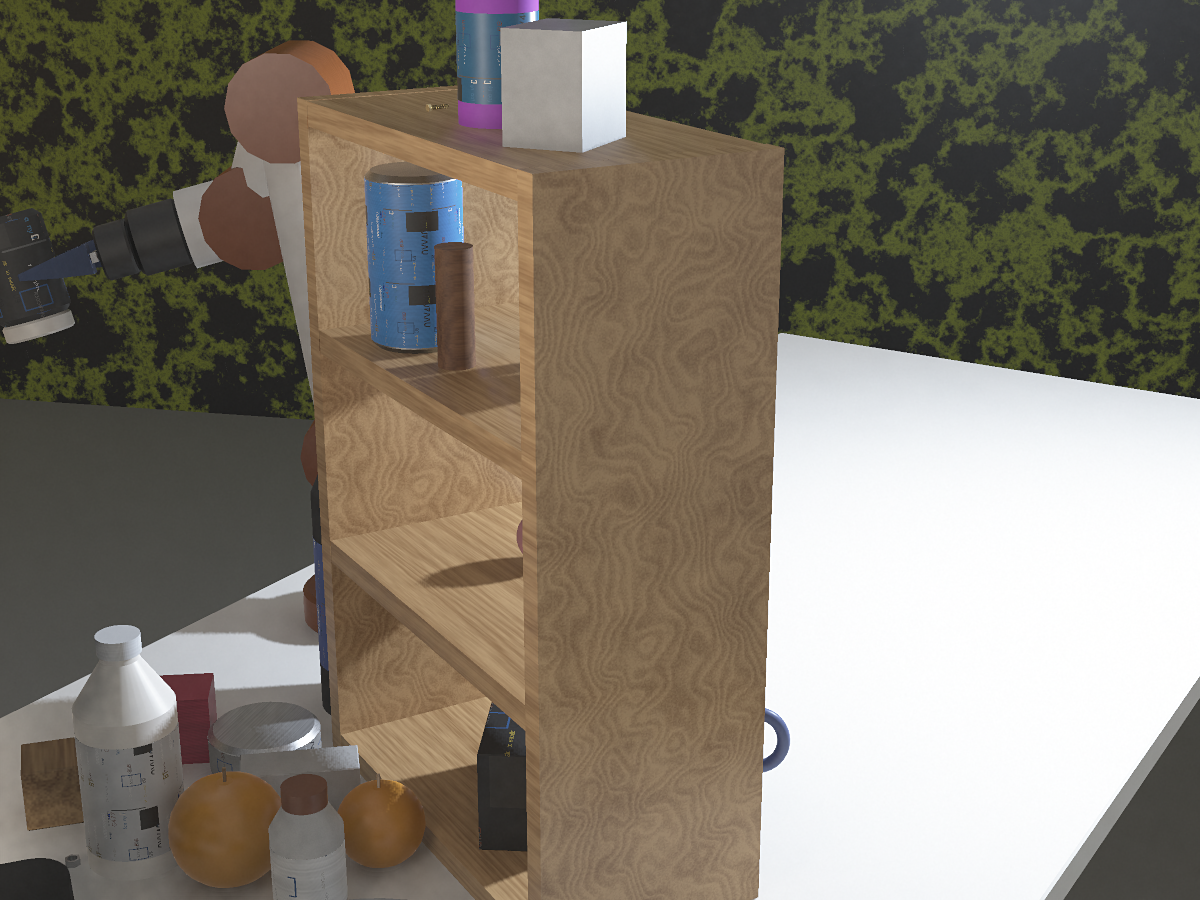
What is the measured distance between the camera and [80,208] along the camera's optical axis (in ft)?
15.852

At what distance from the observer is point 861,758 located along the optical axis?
4.495 ft

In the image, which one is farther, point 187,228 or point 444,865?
point 187,228

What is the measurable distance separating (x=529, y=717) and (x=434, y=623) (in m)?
0.141

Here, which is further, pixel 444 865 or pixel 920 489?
pixel 920 489

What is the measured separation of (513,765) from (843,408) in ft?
3.668

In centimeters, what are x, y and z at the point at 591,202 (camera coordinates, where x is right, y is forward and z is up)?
(-0.5, 96.8, 13.6)

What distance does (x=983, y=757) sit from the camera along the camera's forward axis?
137.2 centimetres

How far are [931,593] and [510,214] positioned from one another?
0.607 meters

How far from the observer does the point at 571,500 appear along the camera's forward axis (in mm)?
1018

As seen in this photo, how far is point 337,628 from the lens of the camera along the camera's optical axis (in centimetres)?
134.1

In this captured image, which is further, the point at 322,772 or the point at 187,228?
the point at 187,228

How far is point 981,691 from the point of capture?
147.8 cm

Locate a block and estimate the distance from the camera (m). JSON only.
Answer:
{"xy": [563, 84], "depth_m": 1.003}

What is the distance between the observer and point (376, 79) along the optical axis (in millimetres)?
4539

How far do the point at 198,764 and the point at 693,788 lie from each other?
0.437 metres

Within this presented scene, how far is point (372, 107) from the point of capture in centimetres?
118.1

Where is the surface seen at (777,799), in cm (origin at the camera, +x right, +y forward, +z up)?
(13.2, 131.2, -26.1)

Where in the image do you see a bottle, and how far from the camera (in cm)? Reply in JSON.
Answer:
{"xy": [307, 843], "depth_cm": 112.4}
